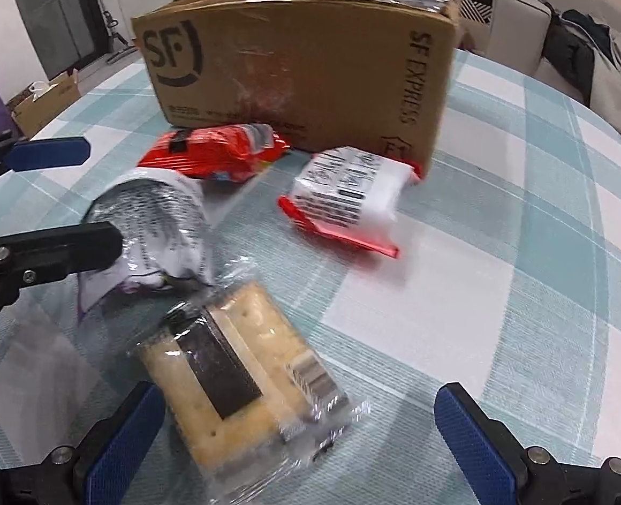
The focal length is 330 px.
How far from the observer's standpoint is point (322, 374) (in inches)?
4.23

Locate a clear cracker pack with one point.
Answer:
[242,380]

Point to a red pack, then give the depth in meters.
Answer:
(214, 152), 0.147 meters

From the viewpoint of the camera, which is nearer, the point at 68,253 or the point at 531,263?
the point at 68,253

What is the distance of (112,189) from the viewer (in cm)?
12.0

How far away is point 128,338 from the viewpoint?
0.133m

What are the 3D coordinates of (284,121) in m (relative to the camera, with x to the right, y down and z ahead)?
(-0.015, -0.079, 0.186)

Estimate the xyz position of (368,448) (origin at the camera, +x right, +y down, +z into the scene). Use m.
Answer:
(0.022, 0.071, 0.104)

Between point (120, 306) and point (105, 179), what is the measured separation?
121 mm

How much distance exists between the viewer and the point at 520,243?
15.8 centimetres

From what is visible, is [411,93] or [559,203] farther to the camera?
[559,203]

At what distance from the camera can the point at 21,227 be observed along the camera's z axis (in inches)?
7.50

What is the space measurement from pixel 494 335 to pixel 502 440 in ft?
0.233

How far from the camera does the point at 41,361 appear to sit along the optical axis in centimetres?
12.5

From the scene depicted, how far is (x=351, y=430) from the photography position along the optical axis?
0.356 feet

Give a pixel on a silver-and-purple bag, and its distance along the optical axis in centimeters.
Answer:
(156, 235), 12.2 centimeters

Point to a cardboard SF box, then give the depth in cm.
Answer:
(300, 68), 15.2 cm

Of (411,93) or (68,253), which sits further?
(411,93)

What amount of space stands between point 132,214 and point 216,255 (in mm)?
49

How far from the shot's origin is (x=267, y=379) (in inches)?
4.17

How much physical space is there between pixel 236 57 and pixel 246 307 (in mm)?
138

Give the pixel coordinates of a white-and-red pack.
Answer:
(346,191)
